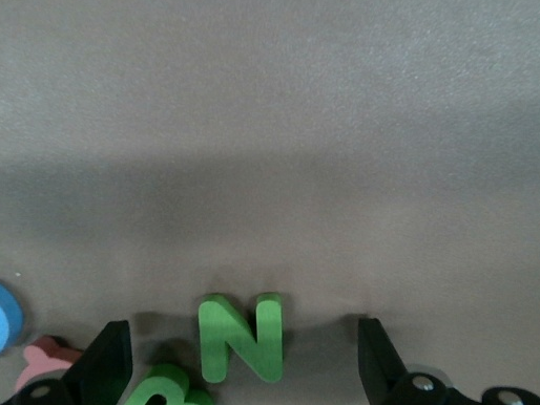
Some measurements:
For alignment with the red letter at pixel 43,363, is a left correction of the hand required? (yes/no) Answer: yes
